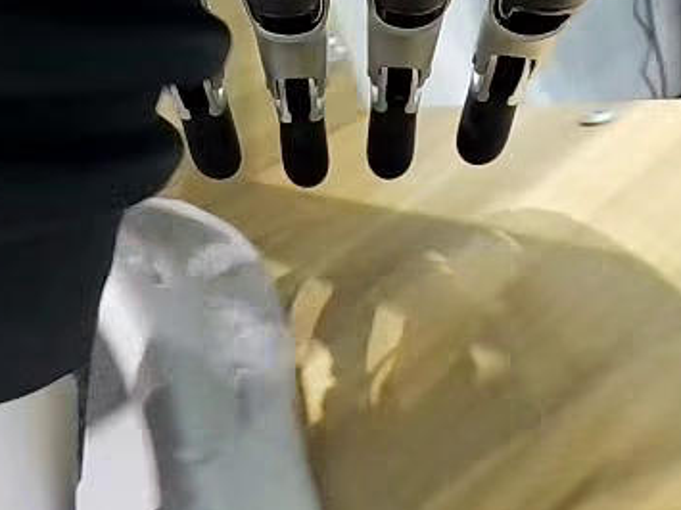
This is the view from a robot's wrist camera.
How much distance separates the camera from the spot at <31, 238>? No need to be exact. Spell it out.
Six centimetres.
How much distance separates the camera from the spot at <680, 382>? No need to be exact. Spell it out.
Fifteen centimetres.
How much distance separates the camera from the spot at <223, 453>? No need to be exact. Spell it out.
Thirteen centimetres.
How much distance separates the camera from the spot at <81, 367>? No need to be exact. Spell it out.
Seven centimetres.
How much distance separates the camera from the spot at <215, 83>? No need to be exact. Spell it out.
Fourteen centimetres.
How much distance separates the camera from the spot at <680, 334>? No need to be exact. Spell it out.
Sixteen centimetres.
